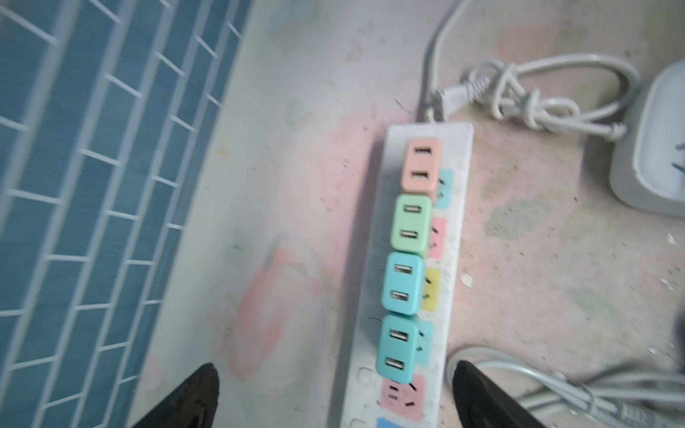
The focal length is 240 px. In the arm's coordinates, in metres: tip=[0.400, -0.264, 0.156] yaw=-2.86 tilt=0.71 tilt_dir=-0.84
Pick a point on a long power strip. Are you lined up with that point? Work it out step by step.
Long power strip: at (384, 403)
Spot straight below the gripper: (380, 317)
Error right in the image ≈ -0.004 m
Error up in the image ≈ -0.072 m
Image right, in the arm's axes = (cos(yaw), sin(yaw)) = (cos(-2.86), sin(-2.86)) = (-0.961, -0.278)
Image up, in the arm's axes = (-sin(yaw), cos(yaw)) = (0.278, -0.961)
Move = error right × image right + error up × image up = -0.004 × (-0.961, -0.278) + (-0.072) × (0.278, -0.961) = (-0.016, 0.070) m
Target = tip + move = (0.400, -0.264) + (-0.016, 0.070) = (0.384, -0.194) m
Distance to move = √((-0.016)² + 0.070²) = 0.072 m
Lined up (within 0.02 m)? 0.072 ≥ 0.02, so no
